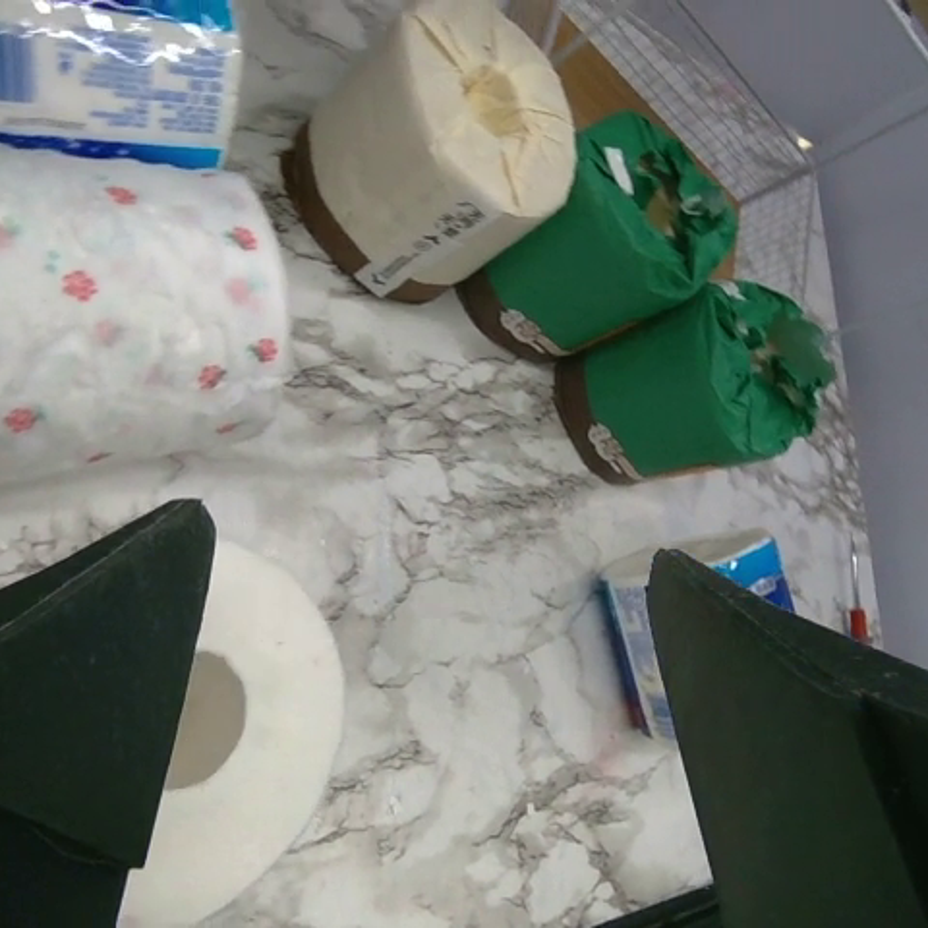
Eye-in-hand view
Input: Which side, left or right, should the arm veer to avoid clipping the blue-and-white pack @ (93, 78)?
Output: right
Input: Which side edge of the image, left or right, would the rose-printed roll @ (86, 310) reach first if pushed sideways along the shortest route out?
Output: left
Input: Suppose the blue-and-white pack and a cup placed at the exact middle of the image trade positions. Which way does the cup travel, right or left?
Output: left
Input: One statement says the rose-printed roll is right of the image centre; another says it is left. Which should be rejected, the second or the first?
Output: the first
